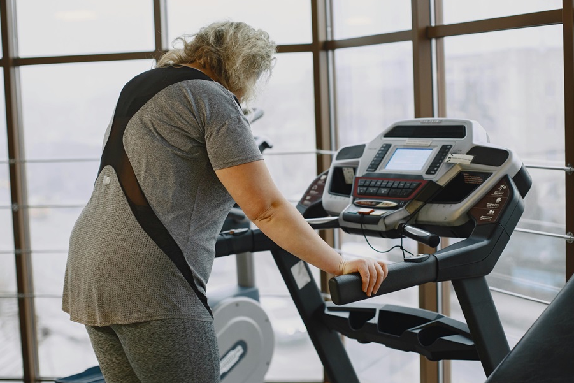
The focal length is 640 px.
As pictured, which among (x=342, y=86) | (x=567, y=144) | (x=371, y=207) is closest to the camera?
(x=371, y=207)

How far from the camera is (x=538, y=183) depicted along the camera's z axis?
2.57 metres

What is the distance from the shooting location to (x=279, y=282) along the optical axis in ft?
12.5

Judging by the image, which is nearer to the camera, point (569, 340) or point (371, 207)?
point (569, 340)

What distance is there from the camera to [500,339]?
5.60ft

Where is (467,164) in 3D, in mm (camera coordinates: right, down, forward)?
(519, -79, 1832)

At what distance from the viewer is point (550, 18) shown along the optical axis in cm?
240

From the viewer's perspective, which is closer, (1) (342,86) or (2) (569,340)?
(2) (569,340)

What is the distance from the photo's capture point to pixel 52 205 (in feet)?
12.7

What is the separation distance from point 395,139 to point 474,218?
1.41 ft

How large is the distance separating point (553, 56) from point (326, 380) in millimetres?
2208

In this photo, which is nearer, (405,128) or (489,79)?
(405,128)

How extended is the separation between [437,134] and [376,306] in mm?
591

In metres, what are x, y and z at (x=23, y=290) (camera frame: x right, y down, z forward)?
(-1.60, 0.60, 3.92)

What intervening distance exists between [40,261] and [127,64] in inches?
53.0

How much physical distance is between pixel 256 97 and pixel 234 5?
2159mm

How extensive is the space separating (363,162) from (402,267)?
2.00ft

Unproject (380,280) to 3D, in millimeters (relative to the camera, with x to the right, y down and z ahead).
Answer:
(216, 204, 1474)

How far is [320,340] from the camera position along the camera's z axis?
223 cm

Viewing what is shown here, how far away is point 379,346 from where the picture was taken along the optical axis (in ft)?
11.4

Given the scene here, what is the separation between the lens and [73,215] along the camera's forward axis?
156 inches

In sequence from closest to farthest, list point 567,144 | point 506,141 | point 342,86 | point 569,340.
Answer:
1. point 569,340
2. point 567,144
3. point 506,141
4. point 342,86

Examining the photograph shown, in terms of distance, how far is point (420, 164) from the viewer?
1.92m
